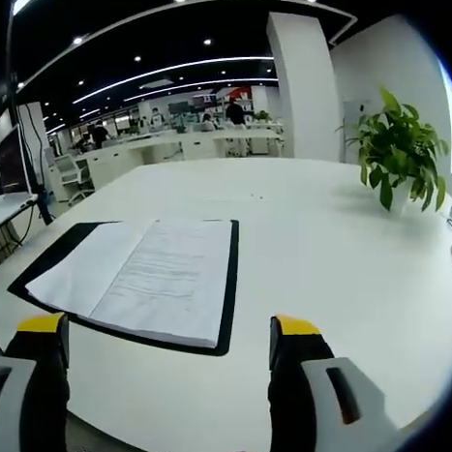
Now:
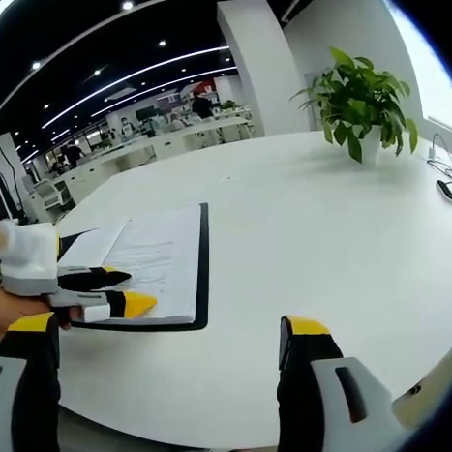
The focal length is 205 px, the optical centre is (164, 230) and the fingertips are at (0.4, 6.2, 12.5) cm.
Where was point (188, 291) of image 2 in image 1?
[213, 315]
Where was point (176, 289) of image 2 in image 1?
[202, 310]
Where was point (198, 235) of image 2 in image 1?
[228, 255]
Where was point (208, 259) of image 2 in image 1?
[235, 283]
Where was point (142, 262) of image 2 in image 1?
[167, 273]
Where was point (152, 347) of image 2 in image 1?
[170, 365]
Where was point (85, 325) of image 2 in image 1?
[99, 328]
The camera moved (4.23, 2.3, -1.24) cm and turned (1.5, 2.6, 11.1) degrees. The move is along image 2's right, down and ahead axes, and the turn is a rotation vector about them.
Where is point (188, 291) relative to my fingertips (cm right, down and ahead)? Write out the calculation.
Same point in image 1: (213, 315)
Lens distortion: too large to triangulate
Estimated depth ≈ 25.1 cm
Right of the camera ≈ 3.0 cm
Down from the camera ≈ 7.8 cm
From the fingertips = (right, down, depth) - fingertips = (3.0, 7.8, 25.1) - (0.4, 6.2, 12.5) = (2.6, 1.6, 12.6) cm
If I closed now, would that point be between the fingertips? no
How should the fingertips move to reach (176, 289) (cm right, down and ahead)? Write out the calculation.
Same point in image 1: (202, 310)
Lens distortion: too large to triangulate
Estimated depth ≈ 26.2 cm
Right of the camera ≈ 1.6 cm
Down from the camera ≈ 7.8 cm
From the fingertips = (right, down, depth) - fingertips = (1.6, 7.8, 26.2) - (0.4, 6.2, 12.5) = (1.2, 1.6, 13.7) cm
If I closed now, would that point be between the fingertips? no
